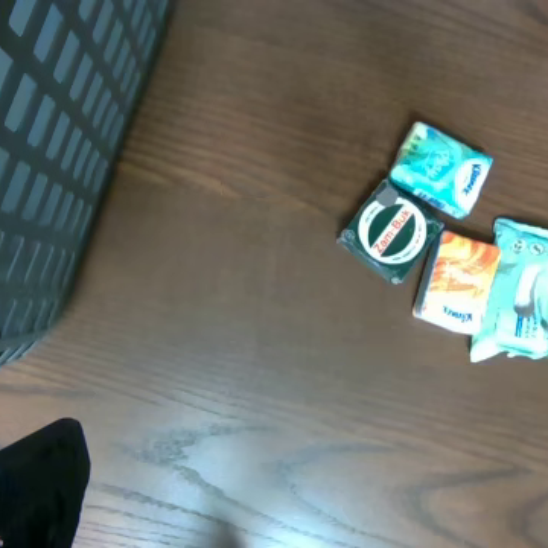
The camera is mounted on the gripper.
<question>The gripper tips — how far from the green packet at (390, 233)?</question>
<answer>32.0 centimetres</answer>
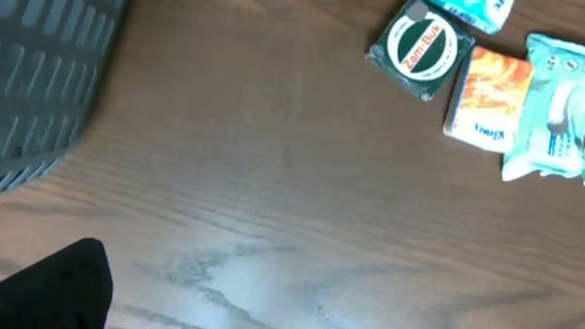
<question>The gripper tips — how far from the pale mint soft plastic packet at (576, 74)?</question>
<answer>35.7 centimetres</answer>
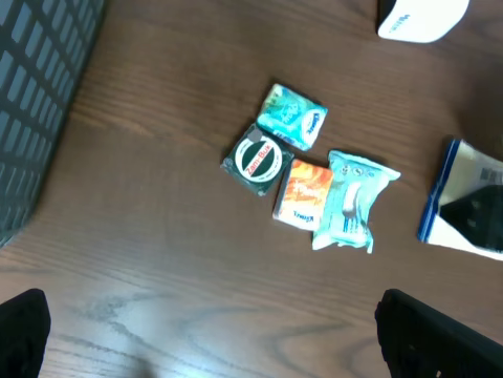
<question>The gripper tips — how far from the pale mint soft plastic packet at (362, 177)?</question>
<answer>35.9 centimetres</answer>
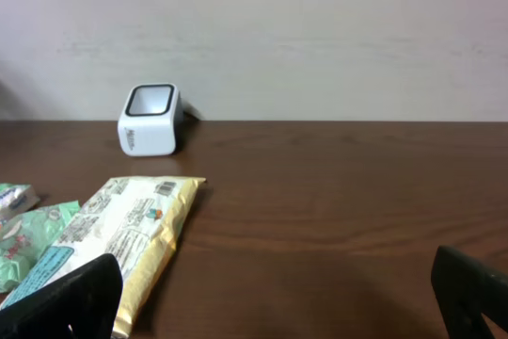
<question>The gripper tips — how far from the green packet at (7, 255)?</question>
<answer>30.1 centimetres</answer>
